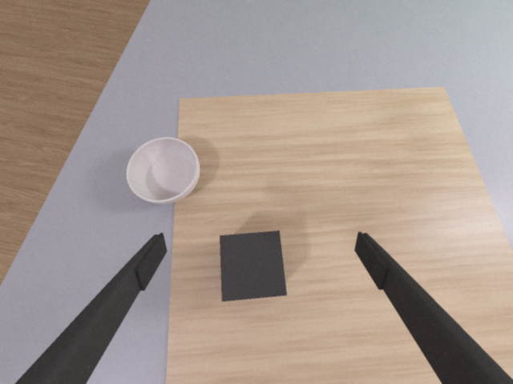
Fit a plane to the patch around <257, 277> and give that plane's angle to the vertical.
90°.
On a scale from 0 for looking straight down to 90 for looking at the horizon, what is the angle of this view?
18°.
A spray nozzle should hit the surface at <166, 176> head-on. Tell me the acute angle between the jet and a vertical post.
0°.
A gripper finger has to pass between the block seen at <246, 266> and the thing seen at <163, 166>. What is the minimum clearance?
54 mm.
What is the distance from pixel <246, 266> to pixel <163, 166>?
136 mm.
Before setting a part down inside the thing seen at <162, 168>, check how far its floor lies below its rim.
20 mm.
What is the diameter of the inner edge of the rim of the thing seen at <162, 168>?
62 mm.
